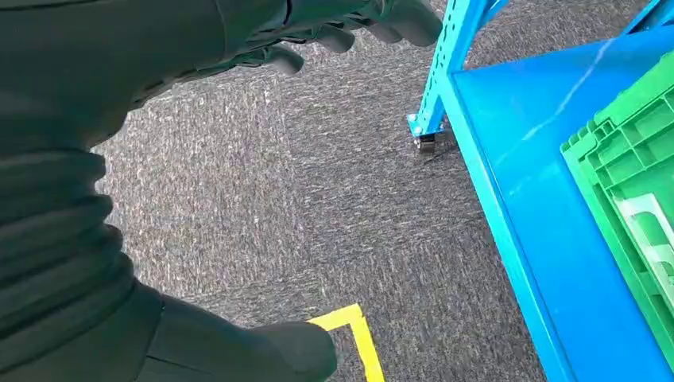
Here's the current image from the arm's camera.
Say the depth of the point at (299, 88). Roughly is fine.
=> 62 cm
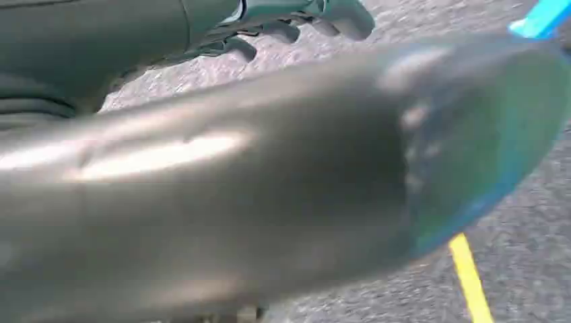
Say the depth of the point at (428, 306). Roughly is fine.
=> 46 cm
